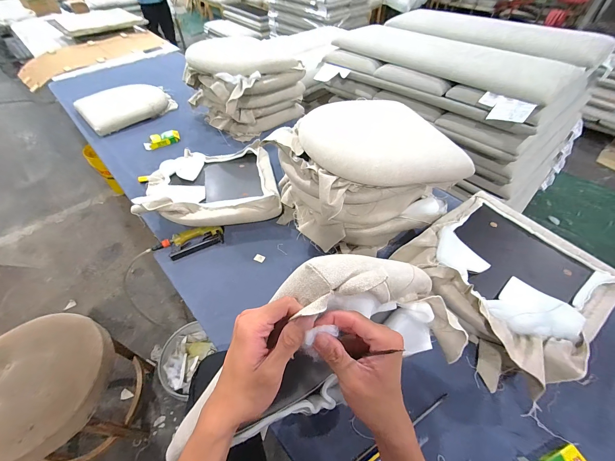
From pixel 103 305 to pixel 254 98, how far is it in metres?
1.46

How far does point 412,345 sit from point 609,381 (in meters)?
0.60

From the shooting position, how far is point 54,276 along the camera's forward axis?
1729mm

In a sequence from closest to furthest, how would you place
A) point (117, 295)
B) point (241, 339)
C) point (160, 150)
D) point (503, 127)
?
point (241, 339) → point (503, 127) → point (160, 150) → point (117, 295)

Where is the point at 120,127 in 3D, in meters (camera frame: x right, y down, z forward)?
(-1.019, -0.563, 1.483)

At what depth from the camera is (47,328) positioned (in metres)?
0.99

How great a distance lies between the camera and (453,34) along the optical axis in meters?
1.68

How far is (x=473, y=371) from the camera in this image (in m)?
0.70

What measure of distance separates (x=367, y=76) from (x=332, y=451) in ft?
5.47

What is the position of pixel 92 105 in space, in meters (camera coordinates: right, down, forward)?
(-1.231, -0.714, 1.556)

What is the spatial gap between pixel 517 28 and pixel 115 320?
2.79 meters

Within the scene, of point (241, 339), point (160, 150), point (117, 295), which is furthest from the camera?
point (117, 295)

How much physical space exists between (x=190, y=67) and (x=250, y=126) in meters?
0.37

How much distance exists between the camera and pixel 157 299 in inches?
65.85

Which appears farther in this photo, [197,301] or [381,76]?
[381,76]

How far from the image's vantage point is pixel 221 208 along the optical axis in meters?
0.96

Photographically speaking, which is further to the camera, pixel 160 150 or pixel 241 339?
pixel 160 150

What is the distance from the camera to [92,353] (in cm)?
94.6

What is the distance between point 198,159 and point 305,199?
58.1 cm

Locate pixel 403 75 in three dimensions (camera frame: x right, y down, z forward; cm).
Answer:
(49.9, -80.8, 141.8)

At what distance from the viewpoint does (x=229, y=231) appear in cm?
100.5

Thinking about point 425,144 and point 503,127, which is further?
point 503,127

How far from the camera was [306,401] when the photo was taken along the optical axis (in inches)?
23.69
